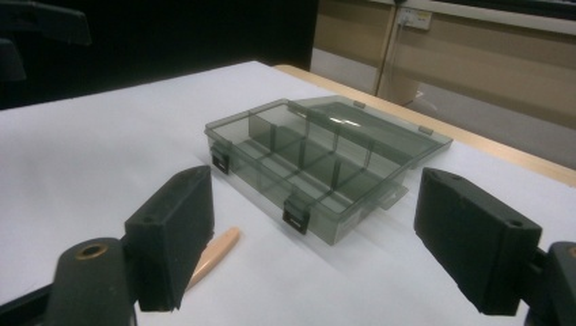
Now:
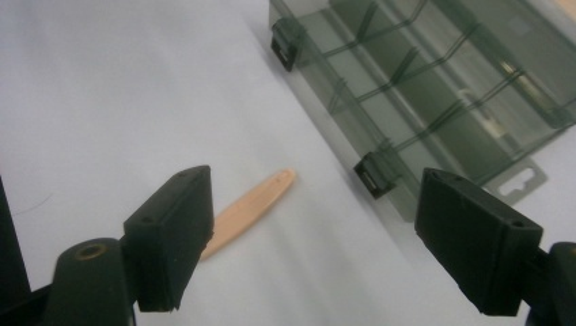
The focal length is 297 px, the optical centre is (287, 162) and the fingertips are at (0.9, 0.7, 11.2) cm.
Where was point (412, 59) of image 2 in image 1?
[304, 148]
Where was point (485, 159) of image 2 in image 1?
[367, 190]
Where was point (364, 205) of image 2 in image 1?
[297, 242]
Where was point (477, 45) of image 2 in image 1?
[345, 137]
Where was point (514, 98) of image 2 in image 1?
[379, 159]
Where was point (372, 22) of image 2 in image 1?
[277, 138]
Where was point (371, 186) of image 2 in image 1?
[297, 226]
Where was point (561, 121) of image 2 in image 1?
[406, 161]
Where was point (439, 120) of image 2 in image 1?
[337, 181]
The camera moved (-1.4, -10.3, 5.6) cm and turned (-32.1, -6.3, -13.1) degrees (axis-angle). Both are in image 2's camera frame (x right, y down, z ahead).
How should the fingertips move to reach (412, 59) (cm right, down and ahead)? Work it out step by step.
Same point in image 1: (304, 148)
Lens distortion: small
With the camera's turn undone = (304, 148) rotated by (32.1, 6.3, 13.1) degrees = (371, -34)
Disparity in y = -34 - 59 = -93 px
Pixels from centre = -34 - 162 = -196 px
Depth = (focal length * move down - pixels from centre * move ahead) / disparity = (297 * (-10.3) - (-196) * 5.6) / (-93) = (-3059.1 - (-1097.6)) / (-93) = -1961.5 / (-93) = 21.1 cm
Right of the camera ≈ 9.0 cm
Down from the camera ≈ -7.5 cm
From the fingertips = (right, down, depth) - fingertips = (9.0, -7.5, 21.1) - (0.9, 0.7, 11.2) = (8.1, -8.2, 9.9) cm
Would closing now pinch that exact spot? no
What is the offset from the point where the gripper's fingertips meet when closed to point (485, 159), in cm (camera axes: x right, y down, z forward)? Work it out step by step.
Same point in image 1: (367, 190)
Lens distortion: small
With the camera's turn undone = (367, 190) rotated by (32.1, 6.3, 13.1) degrees = (425, 37)
Disparity in y = 37 - 159 = -122 px
Pixels from centre = 37 - 162 = -125 px
Depth = (focal length * move down - pixels from centre * move ahead) / disparity = (297 * (-10.3) - (-125) * 5.6) / (-122) = (-3059.1 - (-700)) / (-122) = -2359.1 / (-122) = 19.3 cm
Right of the camera = (x - centre x) * depth / focal length = (485 - 287) * 19.3 / 297 = 12.9 cm
Down from the camera = (y - centre y) * depth / focal length = (159 - 162) * 19.3 / 297 = -0.2 cm
From the fingertips = (right, down, depth) - fingertips = (12.9, -0.2, 19.3) - (0.9, 0.7, 11.2) = (12.0, -0.9, 8.1) cm
Would closing now pinch that exact spot? no
